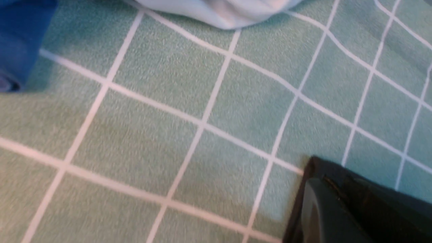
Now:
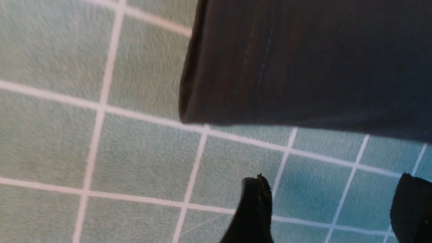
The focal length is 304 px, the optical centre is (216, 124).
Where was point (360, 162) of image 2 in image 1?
out of view
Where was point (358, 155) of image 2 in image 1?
out of view
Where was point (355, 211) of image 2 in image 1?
out of view
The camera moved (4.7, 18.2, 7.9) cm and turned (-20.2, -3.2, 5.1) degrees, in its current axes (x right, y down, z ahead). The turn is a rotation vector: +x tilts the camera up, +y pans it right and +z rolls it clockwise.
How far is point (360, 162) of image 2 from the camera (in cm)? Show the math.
Match in image 1: out of view, so can't triangulate
Depth by eye ≈ 18.1 cm
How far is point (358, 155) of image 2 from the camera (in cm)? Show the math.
Match in image 1: out of view, so can't triangulate
Depth by eye ≈ 18.0 cm
